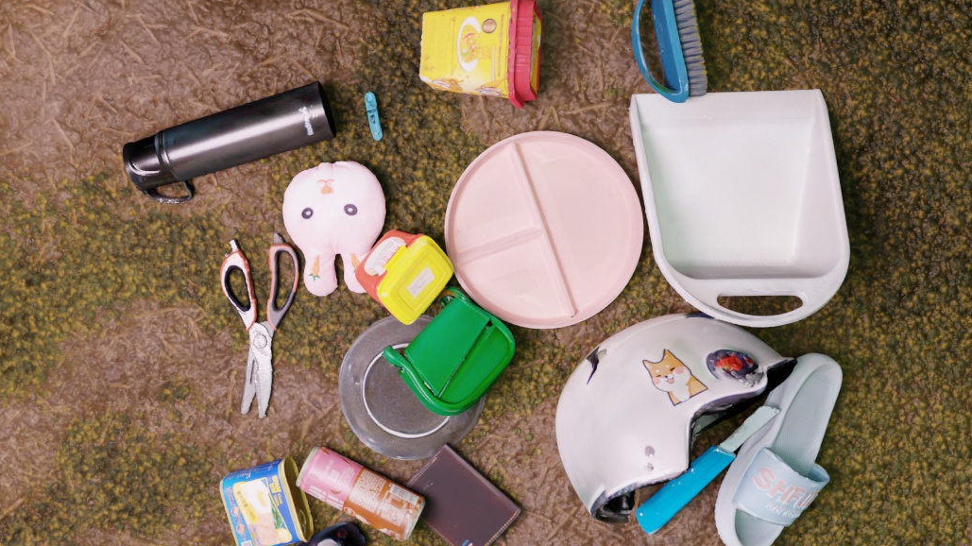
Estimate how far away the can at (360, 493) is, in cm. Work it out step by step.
Edges: (303, 464), (417, 522)
True span across the line of sight ≈ 15.1 cm
Span in pixels = √((417 − 303)² + (522 − 464)²) = 128 px
Focal length ≈ 870 px
Distance = focal length × true span ÷ span in pixels = 870 × 15.1 ÷ 128 = 102.6 cm
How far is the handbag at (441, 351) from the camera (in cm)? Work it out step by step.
Edges: (416, 398), (497, 318)
True span across the line of sight ≈ 13.1 cm
Span in pixels = √((497 − 416)² + (398 − 318)²) = 114 px
Distance = focal length × true span ÷ span in pixels = 870 × 13.1 ÷ 114 = 100.0 cm
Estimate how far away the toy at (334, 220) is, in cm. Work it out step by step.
Edges: (324, 162), (324, 296)
True span across the line of sight ≈ 15.7 cm
Span in pixels = 296 − 162 = 134 px
Distance = focal length × true span ÷ span in pixels = 870 × 15.7 ÷ 134 = 101.9 cm
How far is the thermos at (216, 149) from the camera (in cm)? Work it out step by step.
Edges: (132, 182), (330, 108)
True span across the line of sight ≈ 25.0 cm
Span in pixels = √((330 − 132)² + (182 − 108)²) = 211 px
Distance = focal length × true span ÷ span in pixels = 870 × 25.0 ÷ 211 = 103.1 cm
